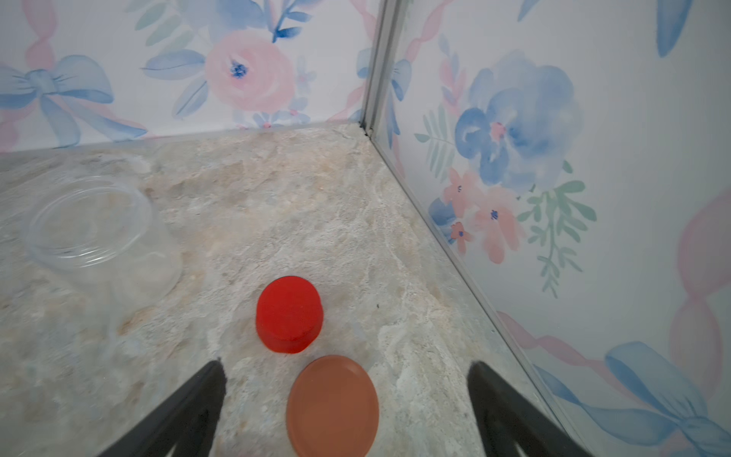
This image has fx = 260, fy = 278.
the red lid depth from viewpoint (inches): 10.1
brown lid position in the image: <332, 403>
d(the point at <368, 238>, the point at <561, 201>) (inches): 8.5
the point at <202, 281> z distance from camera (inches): 11.6
